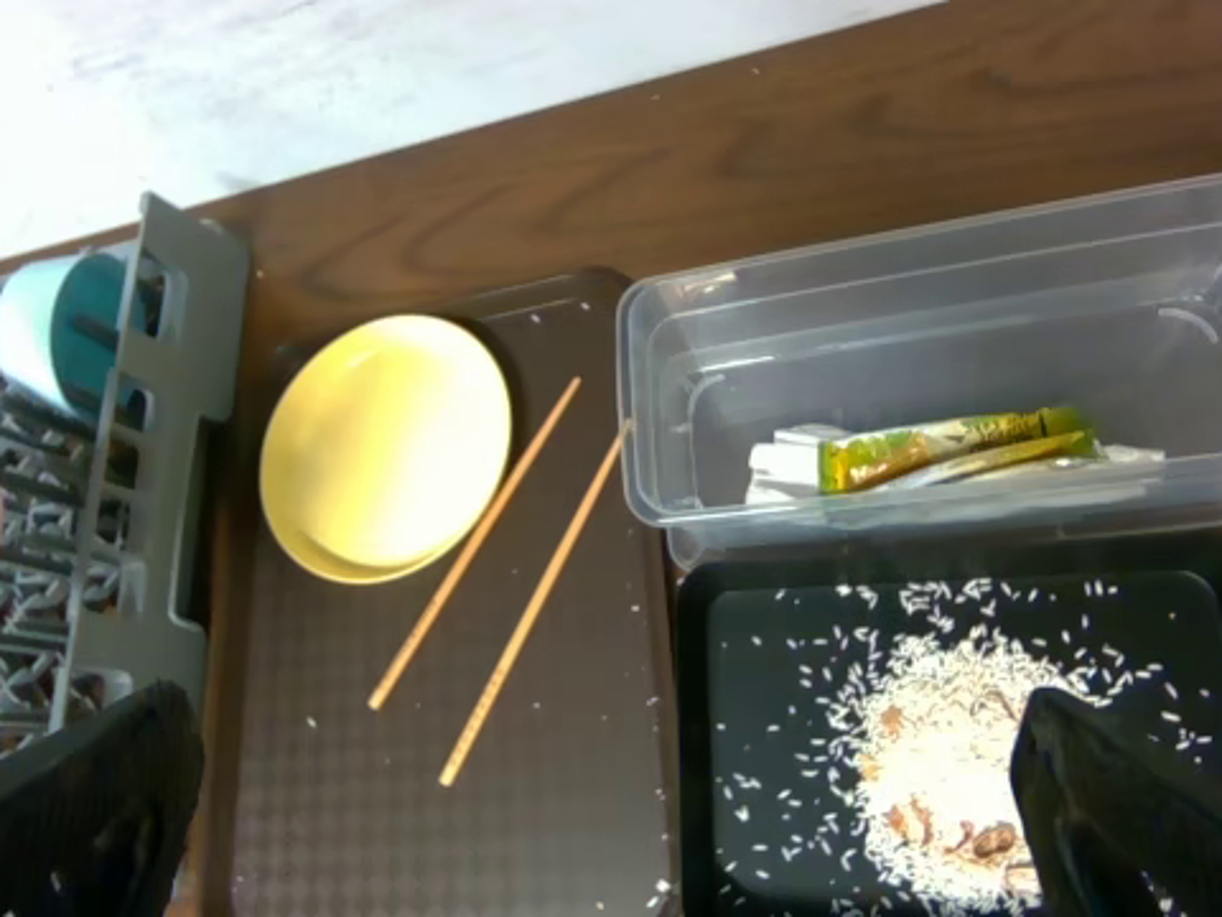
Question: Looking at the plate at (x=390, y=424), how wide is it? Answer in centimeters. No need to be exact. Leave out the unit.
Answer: 19

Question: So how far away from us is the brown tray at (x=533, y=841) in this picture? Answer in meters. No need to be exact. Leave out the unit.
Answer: 0.45

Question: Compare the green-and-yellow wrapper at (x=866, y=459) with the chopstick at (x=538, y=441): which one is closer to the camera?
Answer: green-and-yellow wrapper

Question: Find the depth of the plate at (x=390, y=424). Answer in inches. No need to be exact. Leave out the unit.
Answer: 22

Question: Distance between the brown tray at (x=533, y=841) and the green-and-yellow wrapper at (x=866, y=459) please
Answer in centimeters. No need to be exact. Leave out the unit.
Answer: 27

